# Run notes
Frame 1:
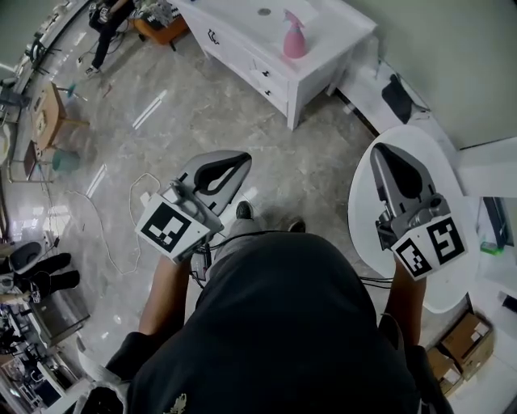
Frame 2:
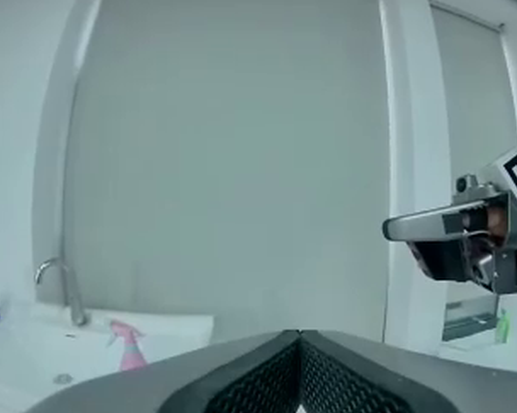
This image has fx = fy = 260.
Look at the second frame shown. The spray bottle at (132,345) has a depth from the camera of 50.5 cm.
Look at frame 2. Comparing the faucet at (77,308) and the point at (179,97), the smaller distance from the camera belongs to the faucet at (77,308).
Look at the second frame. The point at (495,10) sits 101.2 cm from the camera.
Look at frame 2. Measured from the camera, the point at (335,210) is 109.9 cm away.
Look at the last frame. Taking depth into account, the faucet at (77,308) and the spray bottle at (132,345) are 49.0 cm apart.
